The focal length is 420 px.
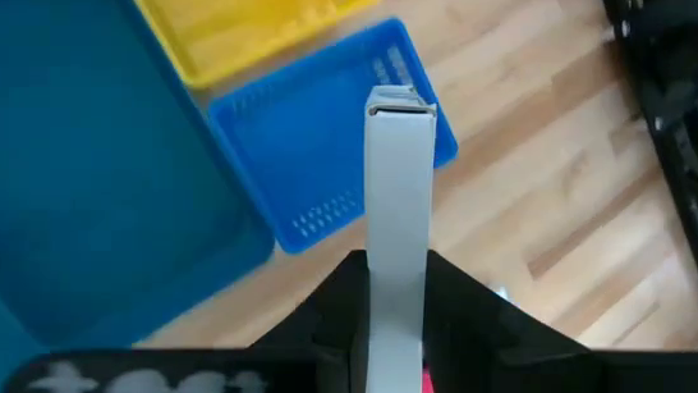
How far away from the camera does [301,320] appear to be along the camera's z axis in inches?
2.70

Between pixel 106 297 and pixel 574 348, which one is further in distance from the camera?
pixel 106 297

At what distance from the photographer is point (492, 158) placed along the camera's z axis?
1.297 ft

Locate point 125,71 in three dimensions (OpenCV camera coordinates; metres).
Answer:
(-0.157, -0.088, 0.295)

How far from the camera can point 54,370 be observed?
0.04 metres

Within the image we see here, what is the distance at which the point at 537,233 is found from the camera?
418 millimetres

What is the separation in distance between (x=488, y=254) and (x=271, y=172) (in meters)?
0.22

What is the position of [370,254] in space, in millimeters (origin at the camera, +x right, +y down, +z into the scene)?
(5, 13, 91)

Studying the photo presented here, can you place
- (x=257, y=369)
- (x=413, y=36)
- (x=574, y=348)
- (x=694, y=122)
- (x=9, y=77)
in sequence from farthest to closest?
(x=694, y=122)
(x=413, y=36)
(x=9, y=77)
(x=574, y=348)
(x=257, y=369)

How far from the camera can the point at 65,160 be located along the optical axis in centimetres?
28.8

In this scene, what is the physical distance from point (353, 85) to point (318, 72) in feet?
0.10

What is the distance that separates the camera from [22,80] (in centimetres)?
27.7

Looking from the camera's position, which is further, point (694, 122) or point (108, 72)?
point (694, 122)

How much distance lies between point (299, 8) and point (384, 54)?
0.244ft

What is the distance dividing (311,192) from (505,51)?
232mm

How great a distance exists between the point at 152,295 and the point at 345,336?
0.29m

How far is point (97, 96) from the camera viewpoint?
0.29 m

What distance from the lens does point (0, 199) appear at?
28.0 centimetres

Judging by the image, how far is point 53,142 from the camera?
0.935 ft

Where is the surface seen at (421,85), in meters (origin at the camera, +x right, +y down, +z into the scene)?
(0.054, -0.083, 0.309)

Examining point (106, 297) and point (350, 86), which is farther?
point (350, 86)

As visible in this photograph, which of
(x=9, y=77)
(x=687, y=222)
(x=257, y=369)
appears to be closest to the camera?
(x=257, y=369)
